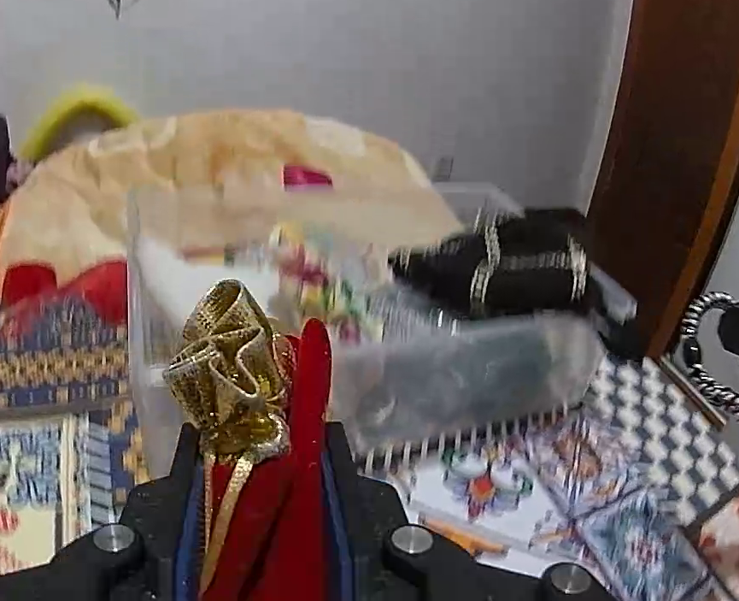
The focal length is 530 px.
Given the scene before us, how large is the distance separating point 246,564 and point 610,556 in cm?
20.6

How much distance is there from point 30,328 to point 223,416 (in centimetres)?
35.3

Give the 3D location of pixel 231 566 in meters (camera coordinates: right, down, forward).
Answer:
(-0.025, 0.052, 0.090)

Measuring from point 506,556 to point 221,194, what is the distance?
0.847 ft

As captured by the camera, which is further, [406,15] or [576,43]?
[576,43]

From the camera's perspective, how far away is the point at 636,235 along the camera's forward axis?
7.053ft

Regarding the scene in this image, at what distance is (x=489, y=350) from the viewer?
0.23m

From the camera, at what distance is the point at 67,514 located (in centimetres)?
19.1

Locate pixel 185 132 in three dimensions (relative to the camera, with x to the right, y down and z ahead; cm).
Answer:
(-29.1, -27.8, 78.8)

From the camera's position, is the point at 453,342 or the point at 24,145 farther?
the point at 24,145

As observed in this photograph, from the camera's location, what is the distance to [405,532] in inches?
2.99

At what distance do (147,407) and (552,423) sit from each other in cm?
22.5

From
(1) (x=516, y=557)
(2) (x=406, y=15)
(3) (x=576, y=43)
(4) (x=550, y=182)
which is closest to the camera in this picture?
(1) (x=516, y=557)

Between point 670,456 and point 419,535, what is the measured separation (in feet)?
0.93

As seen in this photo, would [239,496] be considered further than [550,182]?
No

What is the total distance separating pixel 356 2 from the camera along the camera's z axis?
1.51 m

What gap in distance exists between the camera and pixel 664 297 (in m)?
2.02

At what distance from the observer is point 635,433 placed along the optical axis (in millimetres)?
295

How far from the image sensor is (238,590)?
0.292 ft

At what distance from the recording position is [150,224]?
0.30m

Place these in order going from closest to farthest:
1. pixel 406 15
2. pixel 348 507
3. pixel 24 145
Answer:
pixel 348 507 < pixel 24 145 < pixel 406 15

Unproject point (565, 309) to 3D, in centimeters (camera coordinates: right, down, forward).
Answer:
(9.7, 0.4, 24.5)

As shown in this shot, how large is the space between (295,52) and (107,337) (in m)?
1.47
